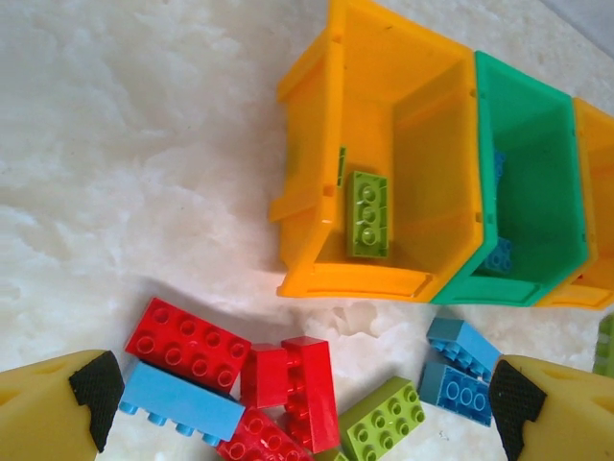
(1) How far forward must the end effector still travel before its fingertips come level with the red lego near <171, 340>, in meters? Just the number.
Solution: 0.090
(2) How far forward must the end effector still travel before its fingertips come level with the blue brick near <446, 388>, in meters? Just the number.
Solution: 0.140
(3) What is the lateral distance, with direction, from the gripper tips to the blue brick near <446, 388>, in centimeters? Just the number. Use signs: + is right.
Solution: 11.1
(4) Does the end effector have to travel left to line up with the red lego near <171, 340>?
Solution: Yes.
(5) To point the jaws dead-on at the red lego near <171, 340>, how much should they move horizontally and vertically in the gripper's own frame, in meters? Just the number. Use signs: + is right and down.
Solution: (-0.072, 0.071)
